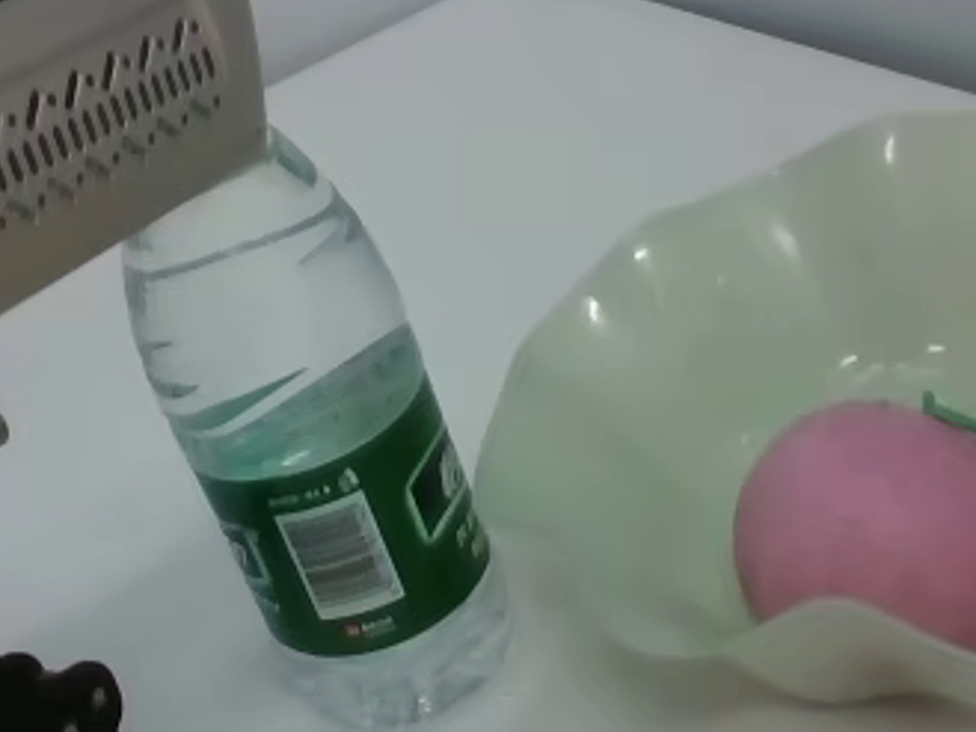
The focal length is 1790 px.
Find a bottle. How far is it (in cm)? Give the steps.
Location: (318, 493)
Edge pixels: (203, 493), (430, 383)
Apparent span = √((430 - 203)² + (493 - 383)²) = 252 px
Actual span ≈ 5.8 cm
Depth = focal length · actual span / apparent span = 1790 · 5.8 / 252 = 41.2 cm
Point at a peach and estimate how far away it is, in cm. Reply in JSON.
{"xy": [888, 528], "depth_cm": 36.3}
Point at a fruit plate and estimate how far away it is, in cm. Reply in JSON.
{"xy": [648, 579], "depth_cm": 42.0}
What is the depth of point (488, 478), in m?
0.425
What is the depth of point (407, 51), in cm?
83.1
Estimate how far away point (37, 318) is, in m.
0.715
